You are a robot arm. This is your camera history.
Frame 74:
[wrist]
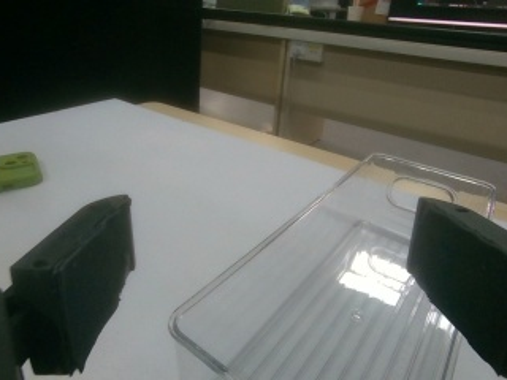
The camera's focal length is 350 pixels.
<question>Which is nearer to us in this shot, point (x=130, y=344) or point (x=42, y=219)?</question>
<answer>point (x=130, y=344)</answer>
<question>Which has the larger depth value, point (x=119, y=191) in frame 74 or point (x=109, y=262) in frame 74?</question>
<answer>point (x=119, y=191) in frame 74</answer>
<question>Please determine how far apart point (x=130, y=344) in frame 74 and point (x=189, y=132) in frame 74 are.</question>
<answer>0.394 m</answer>
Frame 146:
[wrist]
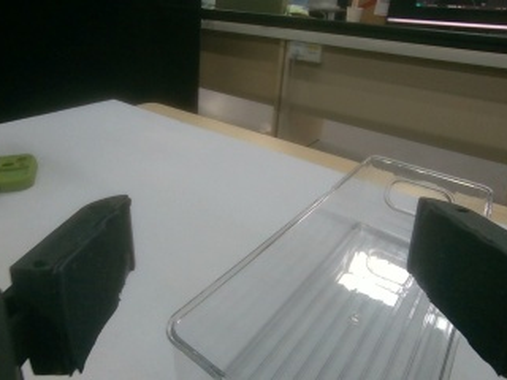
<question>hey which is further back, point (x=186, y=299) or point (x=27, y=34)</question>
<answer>point (x=27, y=34)</answer>
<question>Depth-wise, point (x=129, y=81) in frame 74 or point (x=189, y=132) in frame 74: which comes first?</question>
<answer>point (x=189, y=132) in frame 74</answer>
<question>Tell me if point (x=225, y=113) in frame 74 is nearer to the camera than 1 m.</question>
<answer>nope</answer>
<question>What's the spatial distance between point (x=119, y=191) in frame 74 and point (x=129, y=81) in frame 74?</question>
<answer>1.096 m</answer>
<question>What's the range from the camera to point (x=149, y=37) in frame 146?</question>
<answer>1.401 m</answer>
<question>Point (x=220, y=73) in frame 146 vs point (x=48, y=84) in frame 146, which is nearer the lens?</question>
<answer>point (x=48, y=84) in frame 146</answer>
